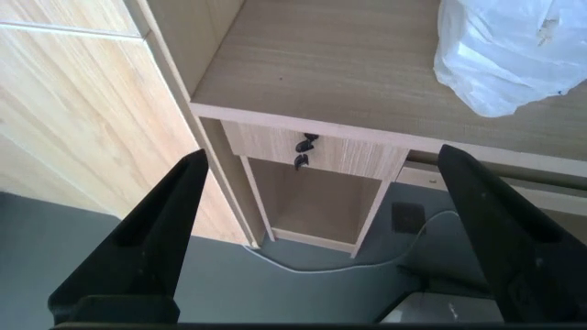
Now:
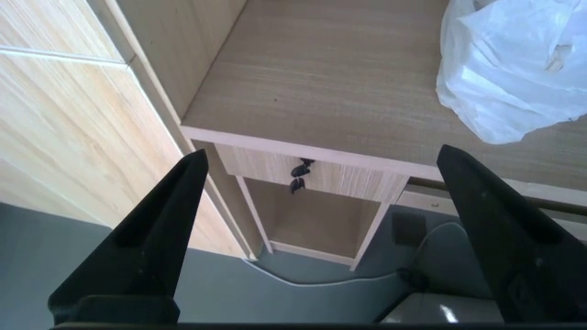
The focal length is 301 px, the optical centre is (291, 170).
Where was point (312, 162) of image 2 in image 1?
[315, 138]
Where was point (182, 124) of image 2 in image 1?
[192, 101]
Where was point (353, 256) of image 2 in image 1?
[354, 242]
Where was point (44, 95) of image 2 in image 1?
[61, 73]
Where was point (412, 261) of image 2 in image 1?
[411, 248]
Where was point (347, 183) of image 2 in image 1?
[349, 160]
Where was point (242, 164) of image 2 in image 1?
[247, 142]
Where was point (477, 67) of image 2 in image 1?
[472, 42]
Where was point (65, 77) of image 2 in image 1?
[83, 53]
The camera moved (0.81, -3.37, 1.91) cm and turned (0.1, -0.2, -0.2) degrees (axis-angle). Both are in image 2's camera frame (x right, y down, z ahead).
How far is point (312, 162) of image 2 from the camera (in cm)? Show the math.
Match in image 1: (315, 138)
Lens distortion: small
With the camera's turn undone = (315, 138) rotated by (-0.1, 0.2, 0.2) degrees = (316, 139)
Parallax in y = 139 - 162 = -23 px
Pixels from centre = 139 - 170 = -31 px
Depth = (focal length * move down - pixels from centre * move ahead) / parallax = (301 * (-3.37) - (-31) * 1.91) / (-23) = (-1014.37 - (-59.21)) / (-23) = -955.16 / (-23) = 41.5 cm
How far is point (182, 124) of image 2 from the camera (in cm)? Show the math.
Match in image 1: (192, 101)
Lens distortion: small
With the camera's turn undone = (192, 101) rotated by (-0.1, 0.2, 0.2) degrees = (193, 101)
Parallax in y = 101 - 124 = -23 px
Pixels from centre = 101 - 170 = -69 px
Depth = (focal length * move down - pixels from centre * move ahead) / parallax = (301 * (-3.37) - (-69) * 1.91) / (-23) = (-1014.37 - (-131.79)) / (-23) = -882.58 / (-23) = 38.4 cm
